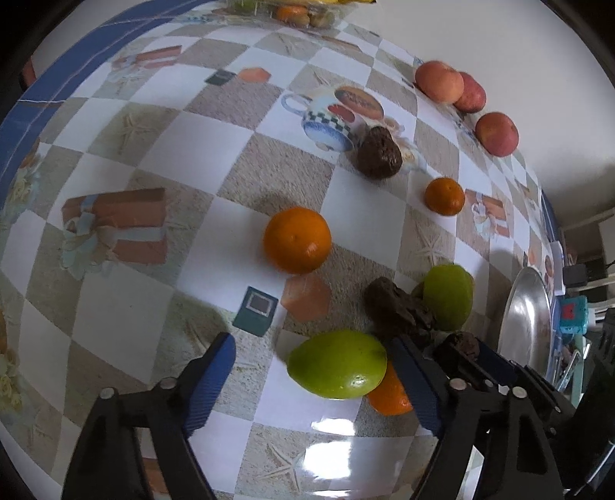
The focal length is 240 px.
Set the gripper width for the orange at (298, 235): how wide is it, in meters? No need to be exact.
0.03 m

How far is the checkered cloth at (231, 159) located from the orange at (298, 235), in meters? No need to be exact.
0.08 m

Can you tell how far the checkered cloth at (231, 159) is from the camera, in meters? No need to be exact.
0.14 m

